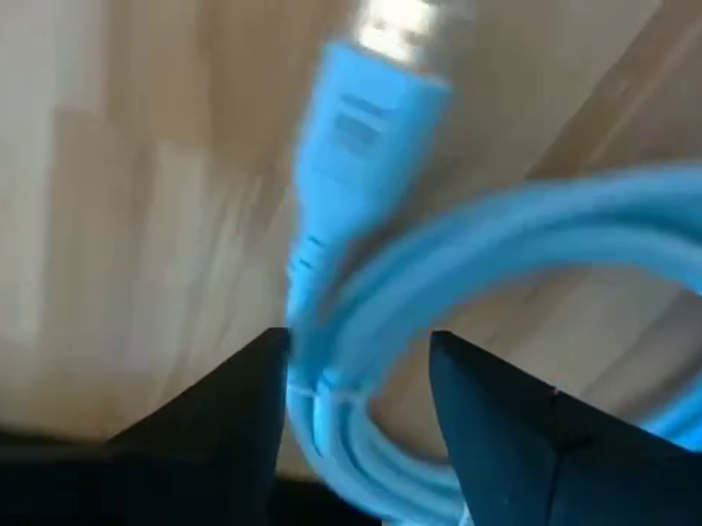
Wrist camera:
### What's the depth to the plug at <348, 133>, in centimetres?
8.3

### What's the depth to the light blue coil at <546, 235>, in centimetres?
9.7

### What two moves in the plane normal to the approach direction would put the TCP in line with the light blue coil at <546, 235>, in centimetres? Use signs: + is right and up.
(3.7, 2.8)

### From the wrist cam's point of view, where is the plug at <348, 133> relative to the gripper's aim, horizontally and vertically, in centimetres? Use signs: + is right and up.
(-0.4, 4.9)

